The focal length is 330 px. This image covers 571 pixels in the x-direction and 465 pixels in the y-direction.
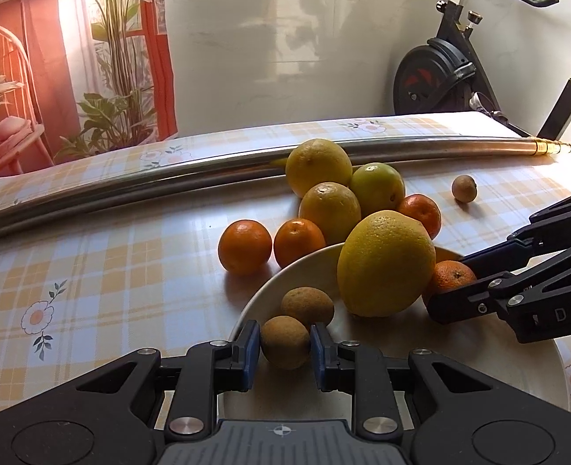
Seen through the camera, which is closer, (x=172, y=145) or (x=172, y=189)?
(x=172, y=189)

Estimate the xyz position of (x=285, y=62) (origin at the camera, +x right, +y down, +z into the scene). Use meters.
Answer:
(-0.001, -0.726, 1.276)

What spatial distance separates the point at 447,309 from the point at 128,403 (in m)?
0.158

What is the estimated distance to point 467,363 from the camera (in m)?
0.163

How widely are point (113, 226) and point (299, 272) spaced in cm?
18.0

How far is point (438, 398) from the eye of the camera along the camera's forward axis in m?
0.065

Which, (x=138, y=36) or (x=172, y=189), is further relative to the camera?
(x=138, y=36)

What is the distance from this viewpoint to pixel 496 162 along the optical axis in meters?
0.378

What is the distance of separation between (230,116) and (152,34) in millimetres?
554

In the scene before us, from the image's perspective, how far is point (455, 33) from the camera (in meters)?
0.932

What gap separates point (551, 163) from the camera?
40.2 cm

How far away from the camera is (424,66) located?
113.2 centimetres

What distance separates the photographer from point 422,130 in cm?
44.7

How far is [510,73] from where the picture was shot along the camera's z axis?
3.244 feet

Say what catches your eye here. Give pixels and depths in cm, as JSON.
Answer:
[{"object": "cream plate", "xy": [487, 349], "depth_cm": 16.8}, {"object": "exercise bike", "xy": [443, 76], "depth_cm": 104.2}, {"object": "small brown fruit", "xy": [286, 352], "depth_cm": 13.5}, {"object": "big yellow citrus", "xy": [386, 263], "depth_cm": 16.5}, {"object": "long metal pole", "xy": [201, 169], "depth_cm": 29.3}]

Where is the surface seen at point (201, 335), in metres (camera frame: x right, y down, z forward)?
(-0.051, 0.061, 0.187)

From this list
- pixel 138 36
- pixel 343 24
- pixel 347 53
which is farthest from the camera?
pixel 347 53

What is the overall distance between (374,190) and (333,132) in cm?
19.5
